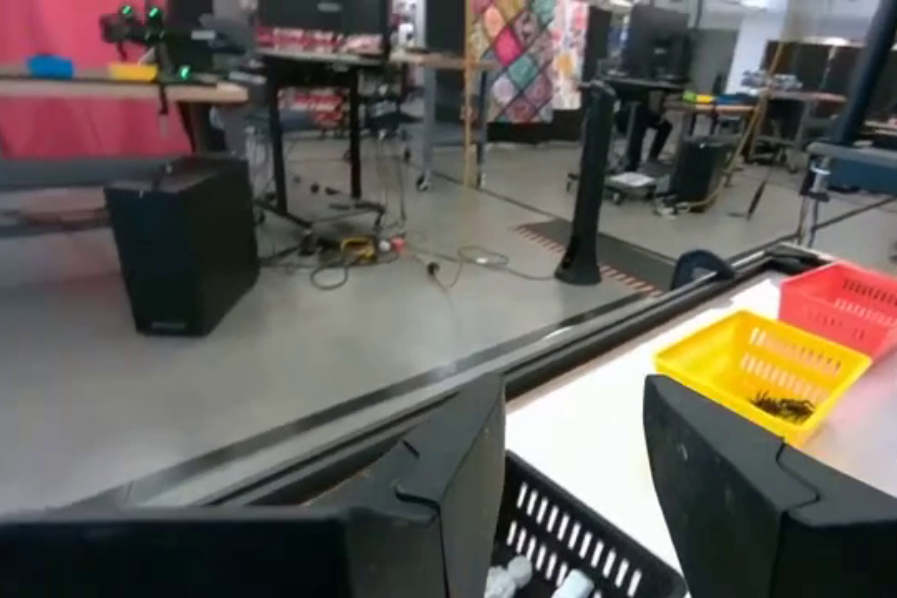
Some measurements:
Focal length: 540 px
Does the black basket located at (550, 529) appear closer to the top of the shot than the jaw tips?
no
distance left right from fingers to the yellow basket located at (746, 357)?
7.1 inches to the right
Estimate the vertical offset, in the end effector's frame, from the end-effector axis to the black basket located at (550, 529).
5.4 inches down
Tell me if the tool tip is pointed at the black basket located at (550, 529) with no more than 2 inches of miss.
no
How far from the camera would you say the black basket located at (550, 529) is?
10.4 inches
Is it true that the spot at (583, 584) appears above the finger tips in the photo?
no
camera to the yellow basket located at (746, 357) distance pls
18.6 inches
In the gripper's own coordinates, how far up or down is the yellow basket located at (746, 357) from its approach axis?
5.9 inches down
